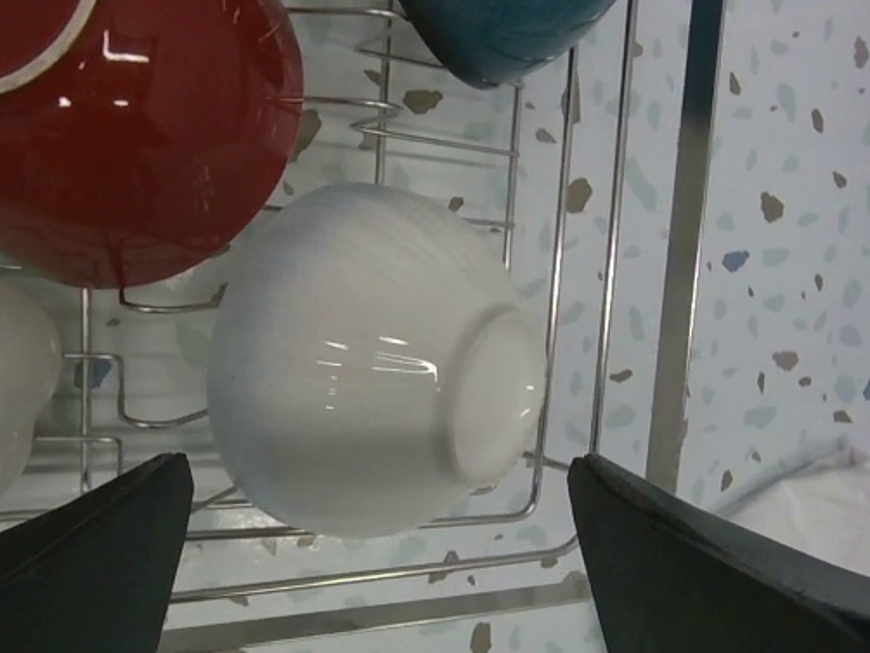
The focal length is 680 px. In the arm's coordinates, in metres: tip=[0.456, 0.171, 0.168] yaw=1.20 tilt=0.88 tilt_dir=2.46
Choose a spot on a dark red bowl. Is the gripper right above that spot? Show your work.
Dark red bowl: pixel (97, 113)
Spot straight below the gripper: (329, 447)
Gap right in the picture ≈ -0.055 m
Gap up in the picture ≈ 0.079 m
Picture right, in the arm's axes = (cos(yaw), sin(yaw)) = (cos(1.20), sin(1.20)) = (0.362, 0.932)
Picture up, in the arm's axes = (-sin(yaw), cos(yaw)) = (-0.932, 0.362)
Move = gap right × picture right + gap up × picture up = -0.055 × (0.362, 0.932) + 0.079 × (-0.932, 0.362) = (-0.094, -0.023) m
Target = tip + move = (0.456, 0.171) + (-0.094, -0.023) = (0.362, 0.148) m
Length of the move = √((-0.094)² + (-0.023)²) = 0.097 m
Lined up (within 0.02 m)? 0.097 ≥ 0.02, so no
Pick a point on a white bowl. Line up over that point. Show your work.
White bowl: pixel (378, 369)
Spot straight below the gripper: (329, 447)
Gap right in the picture ≈ 0.012 m
Gap up in the picture ≈ 0.021 m
Picture right, in the arm's axes = (cos(yaw), sin(yaw)) = (cos(1.20), sin(1.20)) = (0.362, 0.932)
Picture up, in the arm's axes = (-sin(yaw), cos(yaw)) = (-0.932, 0.362)
Move = gap right × picture right + gap up × picture up = 0.012 × (0.362, 0.932) + 0.021 × (-0.932, 0.362) = (-0.015, 0.019) m
Target = tip + move = (0.456, 0.171) + (-0.015, 0.019) = (0.441, 0.190) m
Length of the move = √((-0.015)² + 0.019²) = 0.024 m
Lined up before the move (within 0.02 m)? 0.024 ≥ 0.02, so no
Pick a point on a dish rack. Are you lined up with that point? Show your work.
Dish rack: pixel (94, 442)
Spot straight below the gripper: (329, 447)
Gap right in the picture ≈ -0.064 m
Gap up in the picture ≈ -0.011 m
Picture right, in the arm's axes = (cos(yaw), sin(yaw)) = (cos(1.20), sin(1.20)) = (0.362, 0.932)
Picture up, in the arm's axes = (-sin(yaw), cos(yaw)) = (-0.932, 0.362)
Move = gap right × picture right + gap up × picture up = -0.064 × (0.362, 0.932) + (-0.011) × (-0.932, 0.362) = (-0.013, -0.064) m
Target = tip + move = (0.456, 0.171) + (-0.013, -0.064) = (0.443, 0.107) m
Length of the move = √((-0.013)² + (-0.064)²) = 0.065 m
Lined up (within 0.02 m)? 0.065 ≥ 0.02, so no
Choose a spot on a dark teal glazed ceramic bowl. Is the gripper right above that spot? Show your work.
Dark teal glazed ceramic bowl: pixel (494, 21)
Spot straight below the gripper: (329, 447)
Gap right in the picture ≈ 0.053 m
Gap up in the picture ≈ 0.124 m
Picture right, in the arm's axes = (cos(yaw), sin(yaw)) = (cos(1.20), sin(1.20)) = (0.362, 0.932)
Picture up, in the arm's axes = (-sin(yaw), cos(yaw)) = (-0.932, 0.362)
Move = gap right × picture right + gap up × picture up = 0.053 × (0.362, 0.932) + 0.124 × (-0.932, 0.362) = (-0.096, 0.094) m
Target = tip + move = (0.456, 0.171) + (-0.096, 0.094) = (0.360, 0.265) m
Length of the move = √((-0.096)² + 0.094²) = 0.134 m
Lined up (within 0.02 m)? 0.134 ≥ 0.02, so no
